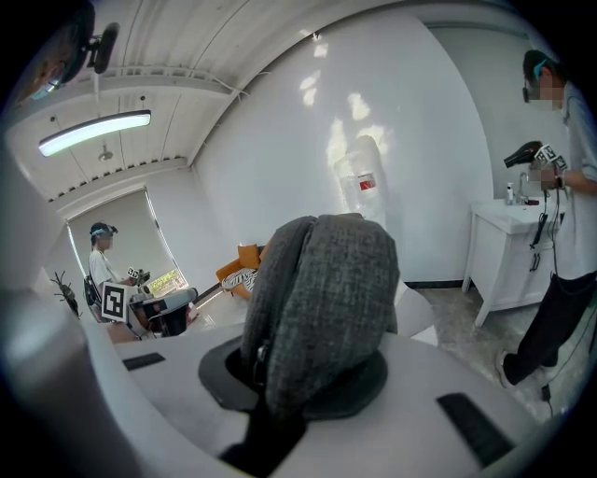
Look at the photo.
Query: If you stretched a string from the surface at (211, 306) straight to the surface at (421, 270), how long would it be?
Result: approximately 290 centimetres
Query: Depth comparison between the surface at (225, 243) and the surface at (421, 270): which is farther?
Result: the surface at (225, 243)
Query: Give an estimate of the distance between the surface at (205, 186) and the surface at (225, 243).
Result: approximately 120 centimetres
